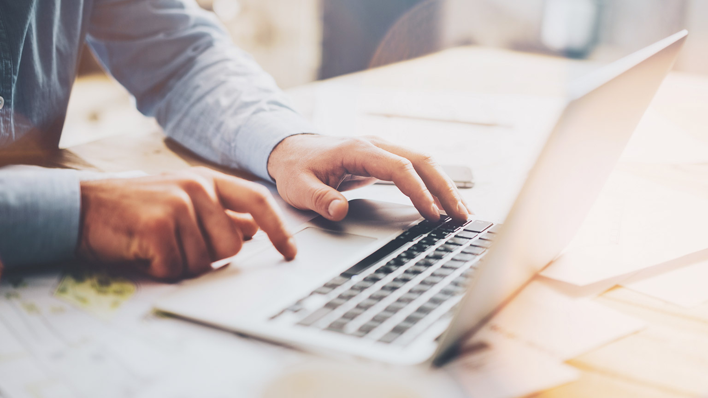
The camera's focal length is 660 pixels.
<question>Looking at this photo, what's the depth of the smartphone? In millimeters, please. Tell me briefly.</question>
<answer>648 mm, roughly.</answer>
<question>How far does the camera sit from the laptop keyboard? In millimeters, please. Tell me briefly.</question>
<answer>About 392 mm from the camera.</answer>
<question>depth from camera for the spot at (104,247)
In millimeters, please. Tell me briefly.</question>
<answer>Estimated at 420 mm.</answer>
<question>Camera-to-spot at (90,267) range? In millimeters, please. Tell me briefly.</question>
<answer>423 mm.</answer>
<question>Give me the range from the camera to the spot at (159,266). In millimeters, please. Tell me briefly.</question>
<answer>The spot at (159,266) sits about 405 mm away.</answer>
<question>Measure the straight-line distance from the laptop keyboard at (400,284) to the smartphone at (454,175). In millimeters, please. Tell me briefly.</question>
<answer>Estimated: 276 mm.</answer>
